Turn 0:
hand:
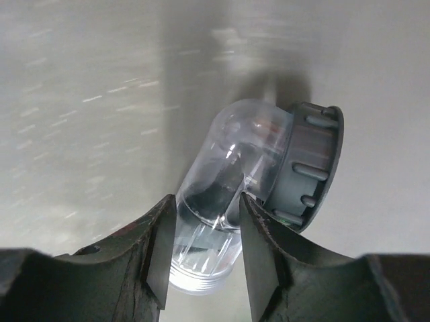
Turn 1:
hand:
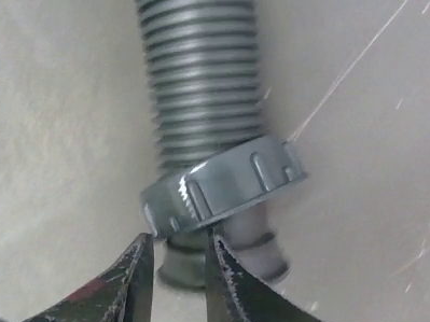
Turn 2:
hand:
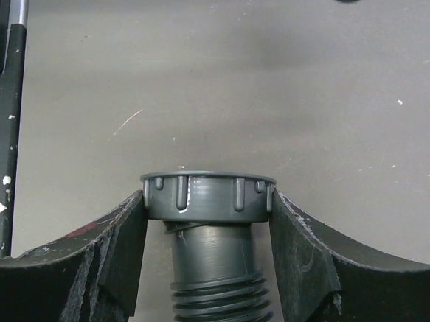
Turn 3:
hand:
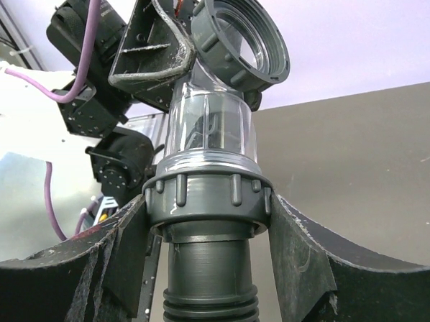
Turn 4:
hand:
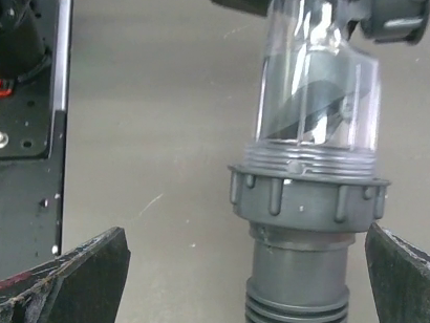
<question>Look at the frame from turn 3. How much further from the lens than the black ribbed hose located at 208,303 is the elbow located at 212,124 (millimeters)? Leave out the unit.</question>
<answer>30</answer>
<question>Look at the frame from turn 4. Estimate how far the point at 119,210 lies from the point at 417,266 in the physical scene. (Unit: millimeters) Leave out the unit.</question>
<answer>282</answer>
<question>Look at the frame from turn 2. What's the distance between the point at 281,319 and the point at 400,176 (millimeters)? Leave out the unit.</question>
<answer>132</answer>
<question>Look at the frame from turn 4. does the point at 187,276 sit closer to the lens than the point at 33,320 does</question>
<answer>No</answer>
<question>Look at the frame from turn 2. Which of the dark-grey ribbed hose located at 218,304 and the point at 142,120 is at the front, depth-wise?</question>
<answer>dark-grey ribbed hose located at 218,304</answer>
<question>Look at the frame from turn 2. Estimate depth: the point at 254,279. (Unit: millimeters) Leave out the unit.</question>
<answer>127</answer>
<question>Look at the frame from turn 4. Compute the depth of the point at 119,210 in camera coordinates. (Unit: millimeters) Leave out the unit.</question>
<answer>349</answer>
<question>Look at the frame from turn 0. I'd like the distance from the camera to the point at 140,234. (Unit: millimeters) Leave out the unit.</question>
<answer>87</answer>
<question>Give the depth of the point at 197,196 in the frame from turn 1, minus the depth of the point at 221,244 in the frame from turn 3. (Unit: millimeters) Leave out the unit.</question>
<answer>21</answer>
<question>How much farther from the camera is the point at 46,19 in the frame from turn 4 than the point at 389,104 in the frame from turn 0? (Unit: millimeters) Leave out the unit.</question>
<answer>253</answer>
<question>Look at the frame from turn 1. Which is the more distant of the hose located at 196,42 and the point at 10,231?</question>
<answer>point at 10,231</answer>
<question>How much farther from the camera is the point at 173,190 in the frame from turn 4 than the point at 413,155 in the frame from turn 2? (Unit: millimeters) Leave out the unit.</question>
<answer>145</answer>
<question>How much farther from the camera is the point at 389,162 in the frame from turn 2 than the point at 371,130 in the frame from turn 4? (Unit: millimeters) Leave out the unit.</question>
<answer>53</answer>
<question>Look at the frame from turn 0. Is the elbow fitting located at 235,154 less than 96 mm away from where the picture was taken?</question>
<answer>No</answer>
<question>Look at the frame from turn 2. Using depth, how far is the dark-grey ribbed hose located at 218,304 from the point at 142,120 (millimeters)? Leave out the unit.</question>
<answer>131</answer>
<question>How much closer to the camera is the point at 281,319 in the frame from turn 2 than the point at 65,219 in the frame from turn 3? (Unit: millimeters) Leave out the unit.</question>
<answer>353</answer>
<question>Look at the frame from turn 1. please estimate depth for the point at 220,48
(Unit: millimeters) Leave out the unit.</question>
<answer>152</answer>
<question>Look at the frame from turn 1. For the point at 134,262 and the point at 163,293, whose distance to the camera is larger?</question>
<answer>point at 163,293</answer>
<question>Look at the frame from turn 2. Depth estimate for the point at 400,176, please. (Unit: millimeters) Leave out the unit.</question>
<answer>206</answer>
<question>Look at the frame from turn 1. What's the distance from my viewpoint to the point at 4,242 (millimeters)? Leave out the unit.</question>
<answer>189</answer>
